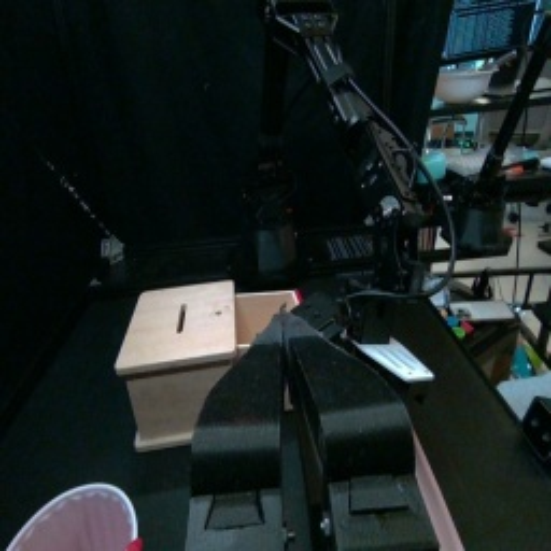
Question: Need to know if point <125, 121> is further from the camera than point <153, 450>.
Answer: Yes.

Question: Say the depth of point <382, 487>.
Answer: 72mm.

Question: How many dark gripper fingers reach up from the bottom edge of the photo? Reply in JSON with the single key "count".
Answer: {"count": 2}

Question: distance from camera to point <87, 89>?
Answer: 850mm.

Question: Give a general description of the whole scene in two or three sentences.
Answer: A black two-fingered gripper reaches over a dark tabletop toward a light wooden box with a slot in its top. Another black robot arm with a cable stands behind it in front of dark curtains, and part of a pale pink container shows at the lower left. On the right, past the curtain, there is a cluttered room with a white bowl and a screen.

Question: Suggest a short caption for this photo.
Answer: Robot gripper above a slotted wooden box

Question: Work out which of the spot at <186, 356> and point <235, 455> is closer to the camera.
Answer: Point <235, 455>.

